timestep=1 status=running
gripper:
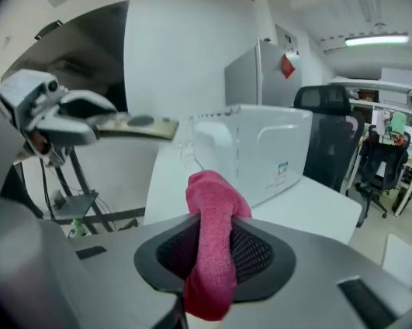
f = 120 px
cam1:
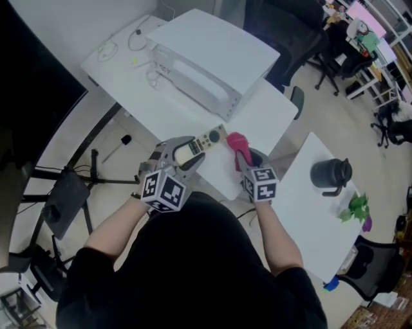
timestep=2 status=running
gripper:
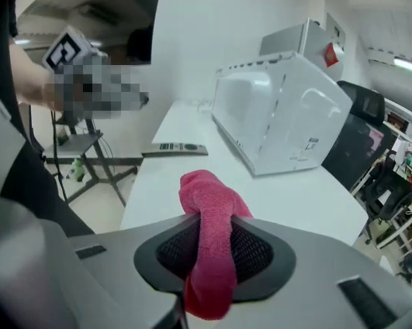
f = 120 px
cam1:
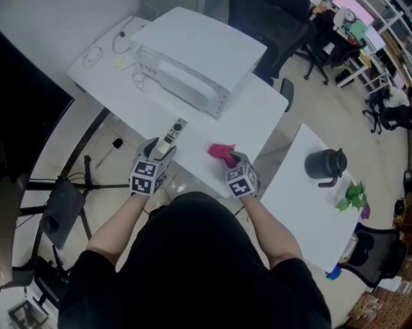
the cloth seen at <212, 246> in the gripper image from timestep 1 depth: 8.2 centimetres
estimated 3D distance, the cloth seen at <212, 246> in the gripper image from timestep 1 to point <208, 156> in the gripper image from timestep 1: 31.4 centimetres
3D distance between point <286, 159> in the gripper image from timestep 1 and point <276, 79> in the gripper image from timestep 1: 71.2 centimetres
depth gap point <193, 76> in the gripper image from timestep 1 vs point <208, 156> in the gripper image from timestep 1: 55.1 centimetres
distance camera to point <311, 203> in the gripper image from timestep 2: 19.9 centimetres
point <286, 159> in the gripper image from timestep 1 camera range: 27.4 centimetres
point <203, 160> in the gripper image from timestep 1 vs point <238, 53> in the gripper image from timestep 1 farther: point <238, 53> in the gripper image from timestep 1
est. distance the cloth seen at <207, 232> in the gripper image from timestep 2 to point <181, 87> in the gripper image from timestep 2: 111.4 centimetres
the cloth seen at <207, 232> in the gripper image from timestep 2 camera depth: 8.4 centimetres
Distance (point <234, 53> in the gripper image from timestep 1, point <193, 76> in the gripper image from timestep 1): 54.1 centimetres
